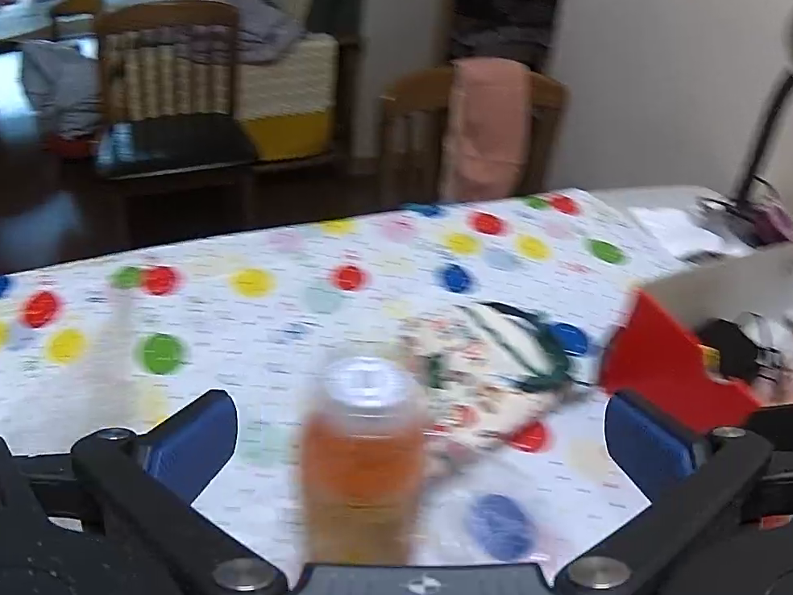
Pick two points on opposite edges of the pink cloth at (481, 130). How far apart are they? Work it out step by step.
True size ≈ 16.8 cm
Endpoints: (447, 127), (528, 136)
Apparent size = √((528 - 447)² + (136 - 127)²) = 81 px
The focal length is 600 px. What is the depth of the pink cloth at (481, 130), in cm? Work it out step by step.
Distance = focal length × true size / apparent size = 600 × 16.8 / 81 = 124.4 cm
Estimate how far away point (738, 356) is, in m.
0.467
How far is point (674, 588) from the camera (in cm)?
5.2
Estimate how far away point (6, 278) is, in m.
0.505
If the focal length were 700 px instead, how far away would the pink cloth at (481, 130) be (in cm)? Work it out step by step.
Distance = focal length × true size / apparent size = 700 × 16.8 / 81 = 145.2 cm
